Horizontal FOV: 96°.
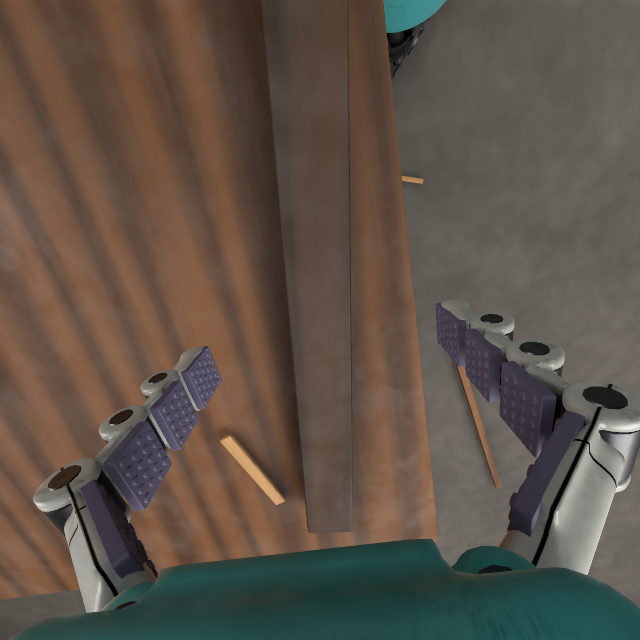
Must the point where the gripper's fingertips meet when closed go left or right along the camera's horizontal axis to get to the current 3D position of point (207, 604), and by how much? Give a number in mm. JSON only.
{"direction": "left", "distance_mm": 16}

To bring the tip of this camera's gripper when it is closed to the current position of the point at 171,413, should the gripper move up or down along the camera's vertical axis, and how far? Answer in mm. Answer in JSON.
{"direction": "down", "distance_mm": 24}

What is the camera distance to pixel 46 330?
0.883 feet

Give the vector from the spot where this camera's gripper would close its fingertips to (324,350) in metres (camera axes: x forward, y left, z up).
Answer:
(0.089, -0.003, -0.013)

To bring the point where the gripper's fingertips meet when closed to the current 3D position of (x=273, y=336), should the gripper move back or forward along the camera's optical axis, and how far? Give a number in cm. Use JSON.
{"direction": "forward", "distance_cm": 12.1}

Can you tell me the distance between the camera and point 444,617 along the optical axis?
0.031m

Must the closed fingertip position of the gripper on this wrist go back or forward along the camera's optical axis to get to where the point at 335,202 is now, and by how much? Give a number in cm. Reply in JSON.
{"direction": "forward", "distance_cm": 5.0}

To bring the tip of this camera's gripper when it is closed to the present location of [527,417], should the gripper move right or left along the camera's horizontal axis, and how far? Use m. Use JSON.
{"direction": "right", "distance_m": 0.058}

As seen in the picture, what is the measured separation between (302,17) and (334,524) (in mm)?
421

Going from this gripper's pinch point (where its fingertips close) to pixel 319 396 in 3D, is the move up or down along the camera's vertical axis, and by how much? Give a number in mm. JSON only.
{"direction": "down", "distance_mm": 55}

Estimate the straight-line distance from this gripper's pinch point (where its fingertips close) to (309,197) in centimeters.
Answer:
10.8

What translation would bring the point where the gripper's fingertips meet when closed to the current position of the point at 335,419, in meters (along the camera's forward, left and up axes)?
(0.114, -0.013, -0.078)

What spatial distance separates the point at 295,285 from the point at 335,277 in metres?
0.031

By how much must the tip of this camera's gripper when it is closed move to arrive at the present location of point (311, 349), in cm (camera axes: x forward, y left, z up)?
(8.9, 0.8, -1.2)

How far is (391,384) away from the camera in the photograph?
0.288 metres

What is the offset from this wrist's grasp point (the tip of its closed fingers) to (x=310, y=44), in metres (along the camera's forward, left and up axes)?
(0.020, 0.007, 0.174)

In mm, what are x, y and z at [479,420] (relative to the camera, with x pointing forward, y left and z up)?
(794, -439, -277)

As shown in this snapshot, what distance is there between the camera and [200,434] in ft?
1.019

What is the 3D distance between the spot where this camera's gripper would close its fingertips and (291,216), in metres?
0.102

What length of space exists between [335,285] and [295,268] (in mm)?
33
